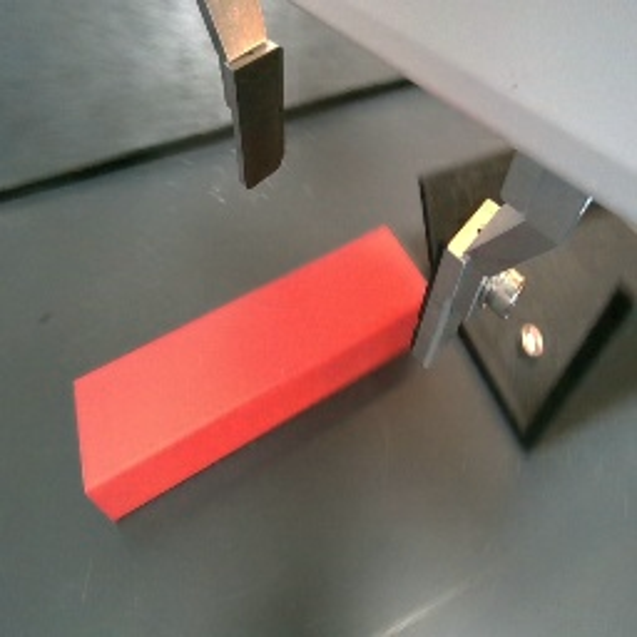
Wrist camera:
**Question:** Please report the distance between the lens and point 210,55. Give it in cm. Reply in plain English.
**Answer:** Seen from the camera, point 210,55 lies at a depth of 26.9 cm.

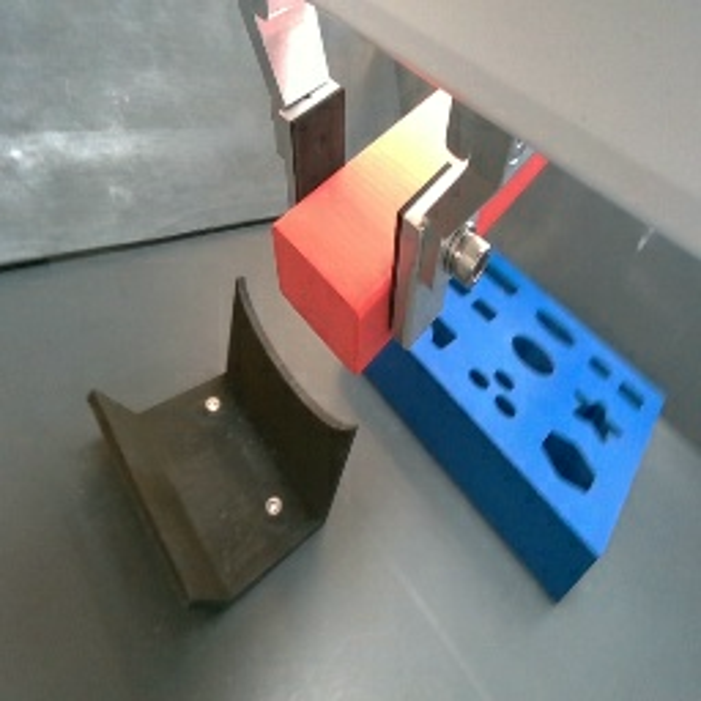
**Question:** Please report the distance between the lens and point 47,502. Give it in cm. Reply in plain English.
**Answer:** Seen from the camera, point 47,502 lies at a depth of 24.7 cm.

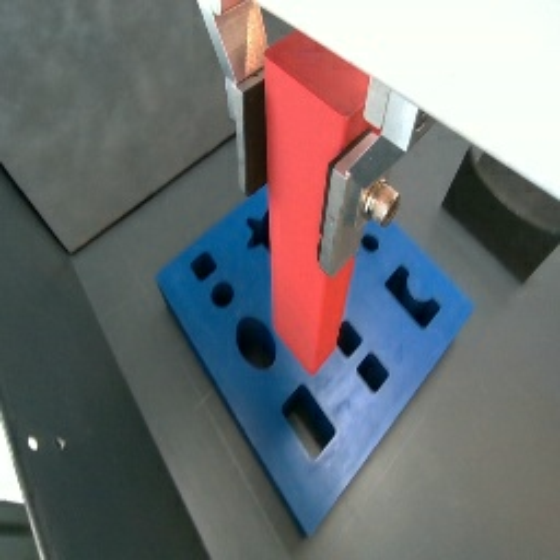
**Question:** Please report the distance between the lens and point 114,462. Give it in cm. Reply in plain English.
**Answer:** Seen from the camera, point 114,462 lies at a depth of 26.0 cm.

